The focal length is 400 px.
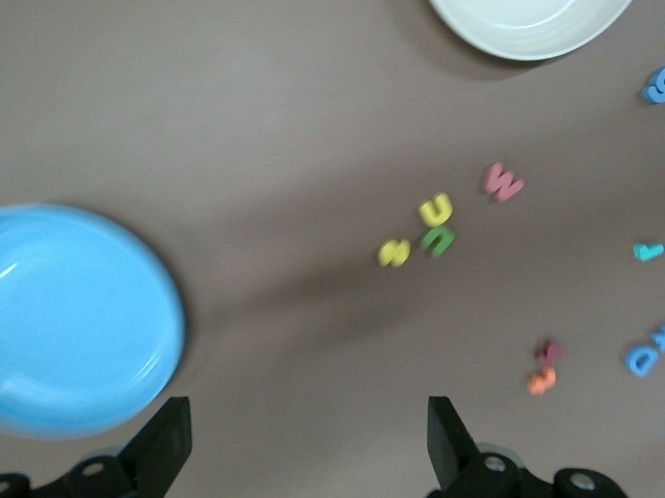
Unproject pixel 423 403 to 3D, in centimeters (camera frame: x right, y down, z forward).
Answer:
(9.2, 15.7, 42.2)

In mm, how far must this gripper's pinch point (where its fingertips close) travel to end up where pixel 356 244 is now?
219

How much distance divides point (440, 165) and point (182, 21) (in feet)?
0.786

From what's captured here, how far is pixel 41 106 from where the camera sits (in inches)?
12.10

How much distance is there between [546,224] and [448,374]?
179mm

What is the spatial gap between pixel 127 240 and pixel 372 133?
0.224 meters

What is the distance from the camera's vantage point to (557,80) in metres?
0.355

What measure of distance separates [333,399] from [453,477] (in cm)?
30.6

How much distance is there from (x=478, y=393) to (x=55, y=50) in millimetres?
489

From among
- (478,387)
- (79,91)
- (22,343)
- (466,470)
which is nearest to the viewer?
(466,470)

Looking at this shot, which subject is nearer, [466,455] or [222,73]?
[466,455]

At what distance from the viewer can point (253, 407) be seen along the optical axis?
397mm

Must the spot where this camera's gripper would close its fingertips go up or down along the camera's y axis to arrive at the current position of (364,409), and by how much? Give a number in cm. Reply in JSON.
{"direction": "down", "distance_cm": 9.9}

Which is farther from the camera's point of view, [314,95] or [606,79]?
[606,79]

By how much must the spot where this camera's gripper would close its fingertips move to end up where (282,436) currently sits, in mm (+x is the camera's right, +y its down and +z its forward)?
(-44, 125, 245)

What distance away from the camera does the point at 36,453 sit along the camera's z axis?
1.246 feet

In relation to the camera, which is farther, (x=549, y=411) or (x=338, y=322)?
(x=549, y=411)

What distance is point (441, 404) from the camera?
140 mm

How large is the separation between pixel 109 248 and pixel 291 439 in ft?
0.835

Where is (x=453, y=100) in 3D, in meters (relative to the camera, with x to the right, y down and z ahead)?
(0.102, -0.133, 0.348)

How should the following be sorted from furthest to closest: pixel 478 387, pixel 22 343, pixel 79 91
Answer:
pixel 478 387
pixel 22 343
pixel 79 91

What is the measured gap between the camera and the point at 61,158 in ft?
1.045

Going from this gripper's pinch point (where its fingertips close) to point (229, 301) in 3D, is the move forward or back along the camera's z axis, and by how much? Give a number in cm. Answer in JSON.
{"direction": "forward", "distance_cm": 20.2}

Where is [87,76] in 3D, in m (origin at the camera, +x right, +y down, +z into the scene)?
(-0.190, -0.136, 0.306)

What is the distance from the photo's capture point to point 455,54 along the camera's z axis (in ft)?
1.110

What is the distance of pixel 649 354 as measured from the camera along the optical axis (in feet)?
1.430

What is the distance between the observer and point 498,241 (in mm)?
387
